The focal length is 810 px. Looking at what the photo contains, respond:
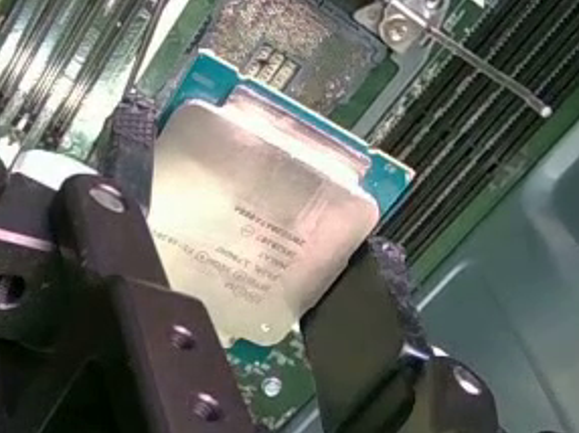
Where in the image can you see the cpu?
(266,223)

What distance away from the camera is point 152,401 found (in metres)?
0.073

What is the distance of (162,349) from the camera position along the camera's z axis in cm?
8.1

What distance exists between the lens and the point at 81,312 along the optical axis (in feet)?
0.297

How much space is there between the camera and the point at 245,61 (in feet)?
0.830

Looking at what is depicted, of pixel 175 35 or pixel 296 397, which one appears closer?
pixel 175 35

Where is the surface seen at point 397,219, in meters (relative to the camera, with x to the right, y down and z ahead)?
(0.036, 0.001, 0.281)

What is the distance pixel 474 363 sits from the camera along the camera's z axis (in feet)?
0.825

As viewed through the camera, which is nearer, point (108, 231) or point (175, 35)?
point (108, 231)

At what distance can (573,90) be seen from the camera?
264 mm

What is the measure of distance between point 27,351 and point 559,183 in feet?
0.678

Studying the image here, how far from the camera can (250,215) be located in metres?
0.145

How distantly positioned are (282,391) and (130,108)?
20.1 centimetres

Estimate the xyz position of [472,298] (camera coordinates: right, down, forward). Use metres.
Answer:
(0.059, 0.027, 0.271)

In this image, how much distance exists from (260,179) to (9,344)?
55 mm

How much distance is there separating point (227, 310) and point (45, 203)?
0.052 meters

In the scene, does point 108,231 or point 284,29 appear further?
point 284,29

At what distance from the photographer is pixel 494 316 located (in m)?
0.257
